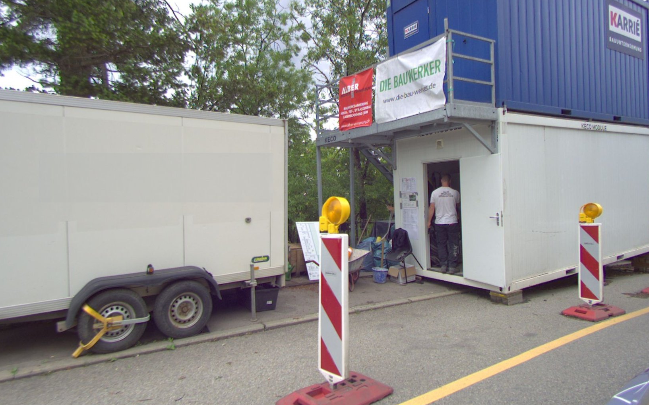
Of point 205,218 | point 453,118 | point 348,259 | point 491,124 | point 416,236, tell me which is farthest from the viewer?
point 416,236

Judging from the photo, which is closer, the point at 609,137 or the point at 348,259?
the point at 348,259

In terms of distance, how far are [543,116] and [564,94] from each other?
2.85 feet

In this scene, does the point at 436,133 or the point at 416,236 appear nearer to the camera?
the point at 436,133

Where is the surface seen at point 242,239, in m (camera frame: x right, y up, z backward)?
(-1.05, -0.46, -5.01)

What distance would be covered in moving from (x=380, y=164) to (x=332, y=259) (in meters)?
3.49

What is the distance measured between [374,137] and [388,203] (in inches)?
59.1

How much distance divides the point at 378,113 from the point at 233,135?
2927mm

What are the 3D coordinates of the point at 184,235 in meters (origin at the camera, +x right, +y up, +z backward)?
(-1.64, -0.37, -4.54)

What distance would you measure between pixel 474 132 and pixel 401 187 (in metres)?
2.23

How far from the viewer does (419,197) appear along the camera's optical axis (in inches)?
305

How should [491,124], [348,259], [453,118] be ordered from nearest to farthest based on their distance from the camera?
[453,118]
[491,124]
[348,259]

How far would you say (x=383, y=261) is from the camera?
25.9 feet

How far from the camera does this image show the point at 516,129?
21.2ft

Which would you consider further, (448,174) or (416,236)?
(416,236)

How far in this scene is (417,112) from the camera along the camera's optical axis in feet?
20.2

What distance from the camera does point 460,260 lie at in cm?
723

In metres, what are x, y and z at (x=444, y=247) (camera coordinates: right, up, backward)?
(2.20, -0.79, -7.31)

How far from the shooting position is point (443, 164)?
29.2 ft

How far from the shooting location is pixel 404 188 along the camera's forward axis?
26.4 ft

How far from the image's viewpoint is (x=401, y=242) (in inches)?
302

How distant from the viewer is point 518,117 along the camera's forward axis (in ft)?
21.1

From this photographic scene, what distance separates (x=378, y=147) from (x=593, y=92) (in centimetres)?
423
